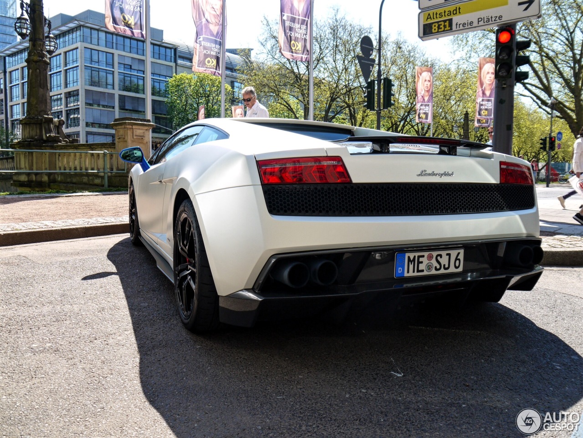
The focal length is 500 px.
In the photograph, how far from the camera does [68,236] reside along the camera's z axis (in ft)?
21.0

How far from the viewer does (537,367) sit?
97.6 inches

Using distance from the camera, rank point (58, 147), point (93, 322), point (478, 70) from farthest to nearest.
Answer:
point (478, 70) > point (58, 147) > point (93, 322)

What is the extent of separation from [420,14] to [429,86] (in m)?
22.5

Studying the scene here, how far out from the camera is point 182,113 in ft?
225

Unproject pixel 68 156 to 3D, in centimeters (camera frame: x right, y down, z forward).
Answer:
(-652, -181, 1452)

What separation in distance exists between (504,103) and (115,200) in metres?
7.92

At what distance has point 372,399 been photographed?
6.98ft

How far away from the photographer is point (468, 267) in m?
2.61

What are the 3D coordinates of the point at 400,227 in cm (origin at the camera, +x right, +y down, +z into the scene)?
(53, 4, 242)

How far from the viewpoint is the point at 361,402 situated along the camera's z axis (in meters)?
2.11

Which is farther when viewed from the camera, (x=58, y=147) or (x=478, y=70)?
(x=478, y=70)

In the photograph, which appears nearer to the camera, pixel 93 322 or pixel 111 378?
pixel 111 378

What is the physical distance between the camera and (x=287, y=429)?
6.20 feet

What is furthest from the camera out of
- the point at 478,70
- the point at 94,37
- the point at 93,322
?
the point at 94,37

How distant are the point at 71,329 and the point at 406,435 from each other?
2124 millimetres

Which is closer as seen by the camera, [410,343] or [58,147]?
[410,343]

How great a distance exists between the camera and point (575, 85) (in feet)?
90.8

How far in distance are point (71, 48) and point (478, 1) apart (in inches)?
2891

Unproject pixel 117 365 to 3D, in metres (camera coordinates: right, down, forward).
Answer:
(-0.88, 0.74, 2.52)

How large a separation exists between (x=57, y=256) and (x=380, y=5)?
21.6m

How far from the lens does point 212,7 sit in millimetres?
19094

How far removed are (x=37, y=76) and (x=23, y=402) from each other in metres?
18.3
